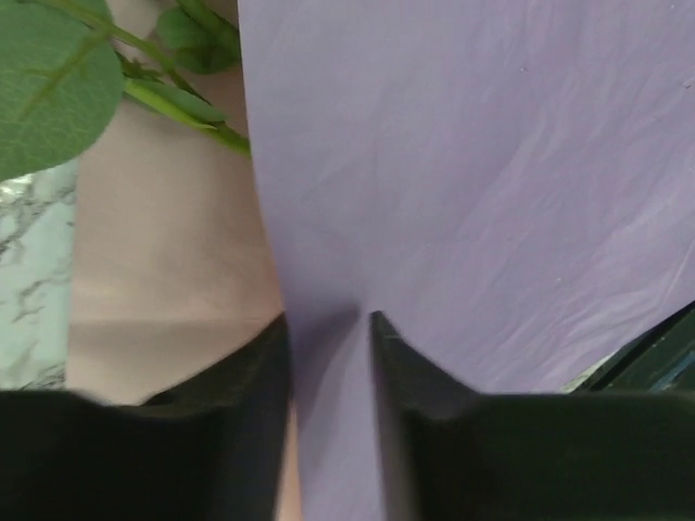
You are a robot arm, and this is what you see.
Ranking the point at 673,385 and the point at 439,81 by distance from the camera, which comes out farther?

point at 673,385

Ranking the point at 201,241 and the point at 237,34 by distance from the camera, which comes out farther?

point at 201,241

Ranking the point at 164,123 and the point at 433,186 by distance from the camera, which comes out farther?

point at 433,186

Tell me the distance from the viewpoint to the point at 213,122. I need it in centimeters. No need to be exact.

12

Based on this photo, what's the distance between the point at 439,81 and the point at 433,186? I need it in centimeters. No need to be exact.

4

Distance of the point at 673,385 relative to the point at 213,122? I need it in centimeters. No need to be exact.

45

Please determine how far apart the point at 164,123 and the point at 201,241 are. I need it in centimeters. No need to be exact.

4

